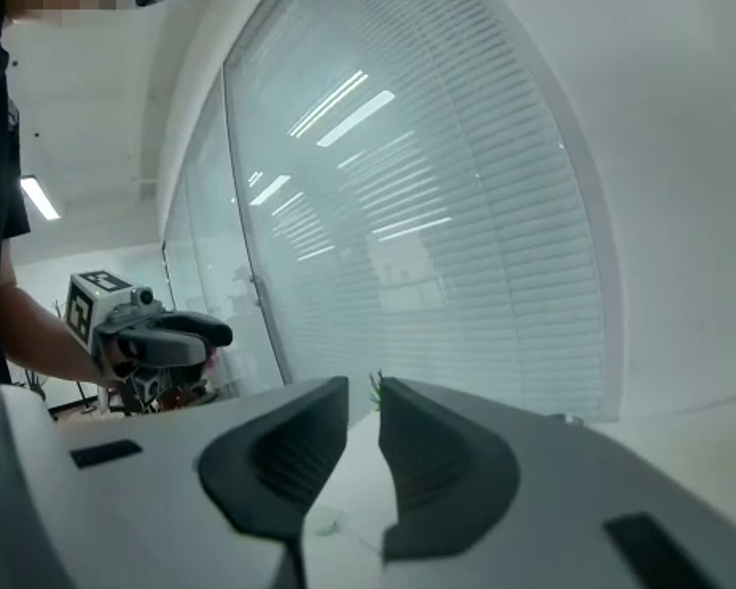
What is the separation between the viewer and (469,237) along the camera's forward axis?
0.423 m

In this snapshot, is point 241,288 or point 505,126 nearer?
point 505,126

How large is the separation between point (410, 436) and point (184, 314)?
0.284m

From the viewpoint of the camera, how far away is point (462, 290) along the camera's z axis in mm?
458

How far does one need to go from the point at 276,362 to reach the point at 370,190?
0.798 metres

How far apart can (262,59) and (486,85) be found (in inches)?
36.50

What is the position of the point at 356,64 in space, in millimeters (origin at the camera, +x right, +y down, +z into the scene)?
(-28, -566, 438)

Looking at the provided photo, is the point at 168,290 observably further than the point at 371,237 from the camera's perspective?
Yes

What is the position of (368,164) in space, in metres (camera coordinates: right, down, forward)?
(0.003, -0.297, 0.503)

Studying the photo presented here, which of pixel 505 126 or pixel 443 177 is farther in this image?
pixel 443 177

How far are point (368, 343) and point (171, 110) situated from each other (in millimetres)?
3241

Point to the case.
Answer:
(324, 518)

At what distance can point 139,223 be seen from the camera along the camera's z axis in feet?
9.832

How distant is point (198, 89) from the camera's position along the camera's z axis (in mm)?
1099

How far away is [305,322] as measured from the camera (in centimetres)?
79.9

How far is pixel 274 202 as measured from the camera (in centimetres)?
75.7

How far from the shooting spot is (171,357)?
178 mm

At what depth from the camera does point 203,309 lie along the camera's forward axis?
1.727m
